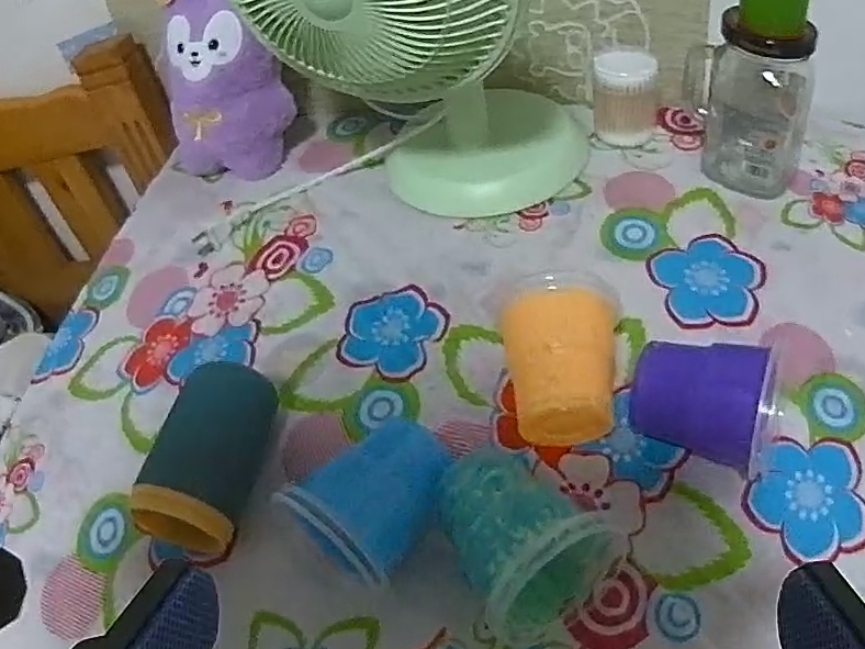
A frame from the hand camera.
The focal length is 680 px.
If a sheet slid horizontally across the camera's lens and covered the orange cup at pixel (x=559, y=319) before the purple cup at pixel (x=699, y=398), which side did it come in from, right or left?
left
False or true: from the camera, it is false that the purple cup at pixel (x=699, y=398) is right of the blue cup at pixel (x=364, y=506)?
false
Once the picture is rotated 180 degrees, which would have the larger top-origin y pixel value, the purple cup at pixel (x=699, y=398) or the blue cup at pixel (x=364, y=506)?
the purple cup
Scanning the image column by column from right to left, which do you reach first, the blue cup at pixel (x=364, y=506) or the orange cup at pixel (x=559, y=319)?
the orange cup
